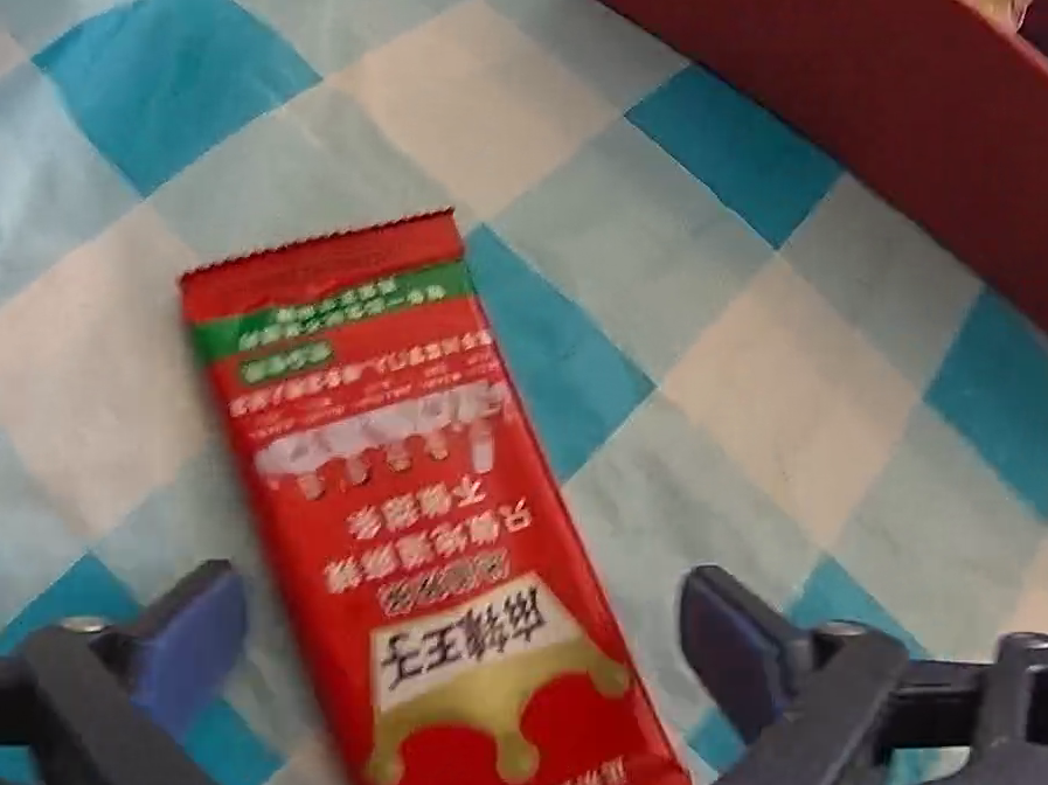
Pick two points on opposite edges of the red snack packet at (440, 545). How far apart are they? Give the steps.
Physical size ~ 5.4 cm
Endpoints: (288, 610), (561, 494)
Size in pixels = sqrt((561 - 288)**2 + (610 - 494)**2) = 297 px
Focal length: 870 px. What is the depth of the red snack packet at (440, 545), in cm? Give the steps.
Depth = focal length * physical size / size in pixels = 870 * 5.4 / 297 = 15.8 cm
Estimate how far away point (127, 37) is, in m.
0.201
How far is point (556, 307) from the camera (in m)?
0.196
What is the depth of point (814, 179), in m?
0.231
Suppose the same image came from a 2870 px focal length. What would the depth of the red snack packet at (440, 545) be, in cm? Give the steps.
Depth = focal length * physical size / size in pixels = 2870 * 5.4 / 297 = 52.2 cm
